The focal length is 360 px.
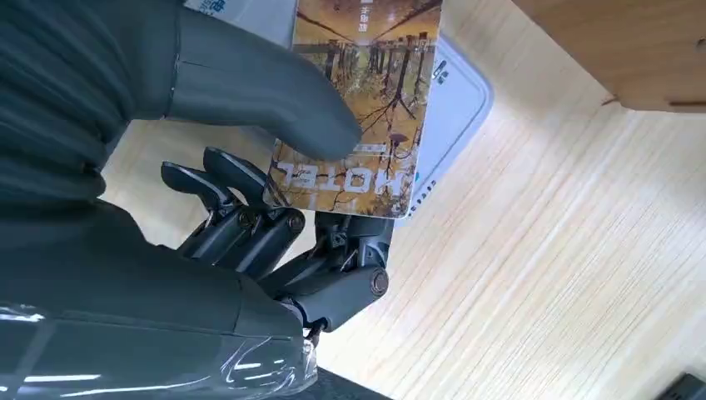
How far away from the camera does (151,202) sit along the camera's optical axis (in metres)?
0.171

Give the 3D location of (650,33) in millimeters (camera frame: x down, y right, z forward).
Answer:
(-71, 124, 150)

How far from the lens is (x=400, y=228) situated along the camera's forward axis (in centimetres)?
19.9

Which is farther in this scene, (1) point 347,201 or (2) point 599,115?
(2) point 599,115

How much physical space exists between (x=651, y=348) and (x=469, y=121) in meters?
0.252

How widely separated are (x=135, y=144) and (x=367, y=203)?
11.7 centimetres

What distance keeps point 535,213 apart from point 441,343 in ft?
0.326

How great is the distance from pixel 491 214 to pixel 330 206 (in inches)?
4.94

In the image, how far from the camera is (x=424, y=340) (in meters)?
0.224

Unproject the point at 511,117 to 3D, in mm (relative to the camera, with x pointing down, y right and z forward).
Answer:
(-47, 86, 196)

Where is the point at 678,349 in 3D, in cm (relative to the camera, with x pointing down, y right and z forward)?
(11.5, 25.4, 28.0)

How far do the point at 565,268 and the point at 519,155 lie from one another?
8.8cm

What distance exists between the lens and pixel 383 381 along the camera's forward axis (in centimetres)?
22.6

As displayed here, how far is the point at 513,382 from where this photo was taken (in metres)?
0.252

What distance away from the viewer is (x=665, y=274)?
0.837ft

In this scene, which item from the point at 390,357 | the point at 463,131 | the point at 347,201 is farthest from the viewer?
the point at 390,357

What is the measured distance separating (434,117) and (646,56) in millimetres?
101

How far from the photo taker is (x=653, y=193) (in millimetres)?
232

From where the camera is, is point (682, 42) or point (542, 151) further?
point (542, 151)

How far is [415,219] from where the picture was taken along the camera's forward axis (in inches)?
7.84

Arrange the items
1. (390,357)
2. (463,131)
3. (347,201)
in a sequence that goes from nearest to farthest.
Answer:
(347,201) → (463,131) → (390,357)

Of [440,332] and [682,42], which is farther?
[440,332]

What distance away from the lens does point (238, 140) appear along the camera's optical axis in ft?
0.567
